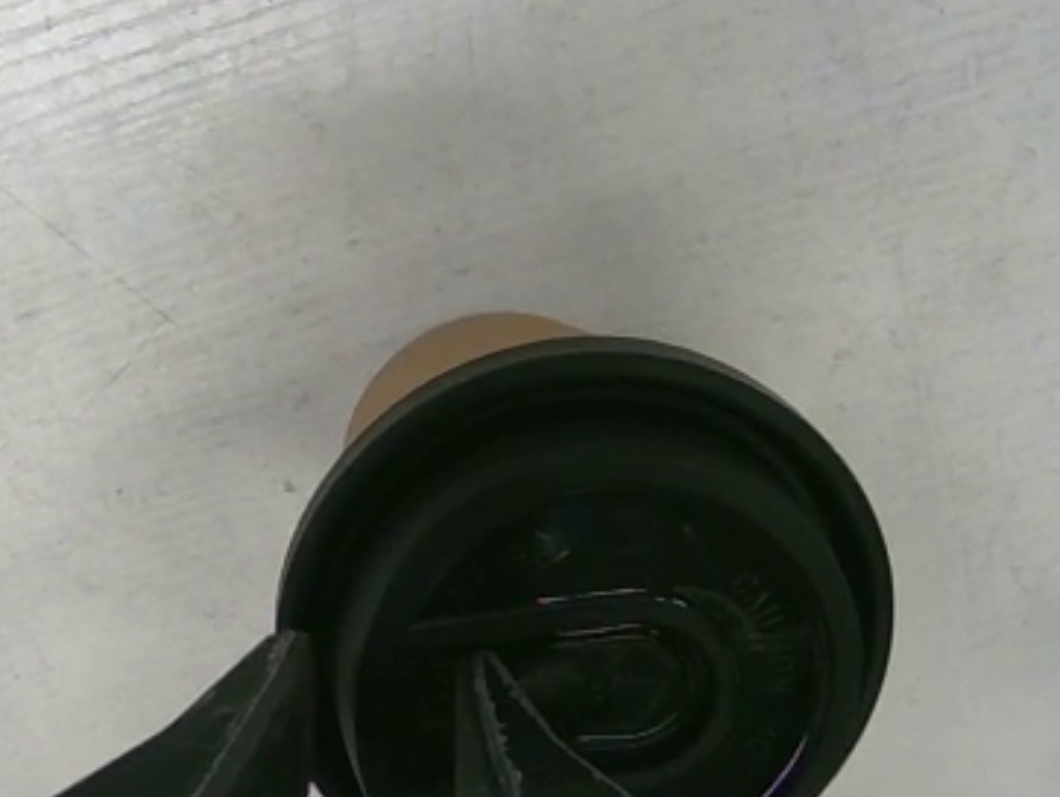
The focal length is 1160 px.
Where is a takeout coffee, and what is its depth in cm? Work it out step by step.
Pixel: (587, 584)
Edges: (279, 614), (889, 570)
Size in pixels = sqrt((889 - 279)**2 + (614 - 570)**2) = 612 px
Actual size ~ 8.4 cm
Depth = focal length * actual size / size in pixels = 1160 * 8.4 / 612 = 15.9 cm
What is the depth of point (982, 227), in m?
0.248
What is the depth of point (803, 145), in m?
0.238
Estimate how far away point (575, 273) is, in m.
0.244
